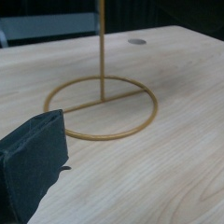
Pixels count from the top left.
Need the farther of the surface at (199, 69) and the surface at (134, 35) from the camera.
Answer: The surface at (134, 35).
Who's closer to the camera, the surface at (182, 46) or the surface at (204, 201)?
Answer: The surface at (204, 201).
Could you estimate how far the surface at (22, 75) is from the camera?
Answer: About 0.369 metres.
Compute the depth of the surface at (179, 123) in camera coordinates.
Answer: About 0.262 metres.
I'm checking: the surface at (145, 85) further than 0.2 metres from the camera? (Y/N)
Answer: Y.
